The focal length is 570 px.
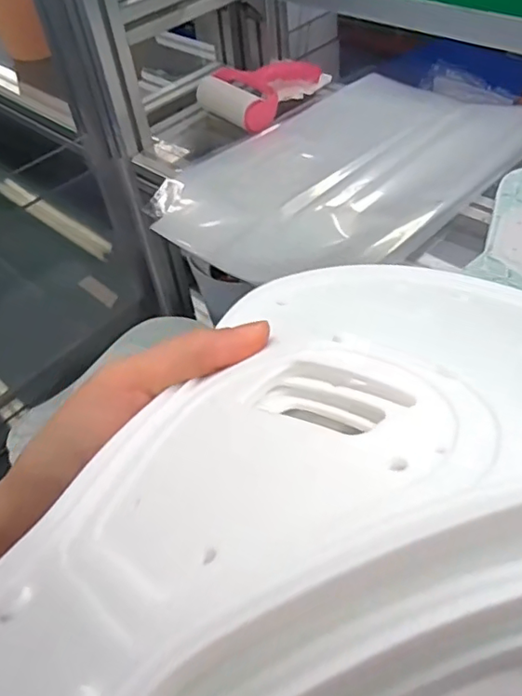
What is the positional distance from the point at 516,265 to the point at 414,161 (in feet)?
0.620

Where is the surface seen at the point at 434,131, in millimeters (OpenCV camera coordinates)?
(199, -249, 643)

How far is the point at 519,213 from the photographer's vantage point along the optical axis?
537 millimetres

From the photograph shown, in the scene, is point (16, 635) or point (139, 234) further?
point (139, 234)

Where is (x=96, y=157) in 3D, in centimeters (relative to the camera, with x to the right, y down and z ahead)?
(-21.8, -25.2, 74.3)

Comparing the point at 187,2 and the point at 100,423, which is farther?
the point at 187,2

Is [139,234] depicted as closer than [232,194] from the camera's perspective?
No

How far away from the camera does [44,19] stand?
2.049 ft

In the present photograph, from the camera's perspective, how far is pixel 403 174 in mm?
598

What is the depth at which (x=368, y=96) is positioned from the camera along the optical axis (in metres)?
0.706

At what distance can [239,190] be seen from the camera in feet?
2.012

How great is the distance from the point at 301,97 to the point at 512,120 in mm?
270

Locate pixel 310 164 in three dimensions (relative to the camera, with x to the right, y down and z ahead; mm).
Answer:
(55, -204, 621)

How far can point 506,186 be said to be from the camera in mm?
566

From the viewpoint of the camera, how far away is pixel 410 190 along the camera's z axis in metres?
0.578

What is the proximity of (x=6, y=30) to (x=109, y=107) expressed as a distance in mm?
411

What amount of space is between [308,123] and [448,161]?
0.180 m

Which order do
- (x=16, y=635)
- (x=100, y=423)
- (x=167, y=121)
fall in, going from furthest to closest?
1. (x=167, y=121)
2. (x=100, y=423)
3. (x=16, y=635)

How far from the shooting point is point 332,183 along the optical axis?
1.977 feet

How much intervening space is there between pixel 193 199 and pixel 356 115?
0.756ft

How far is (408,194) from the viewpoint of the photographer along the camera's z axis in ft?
1.877

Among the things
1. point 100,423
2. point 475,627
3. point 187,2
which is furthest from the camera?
point 187,2

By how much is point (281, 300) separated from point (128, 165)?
539 millimetres
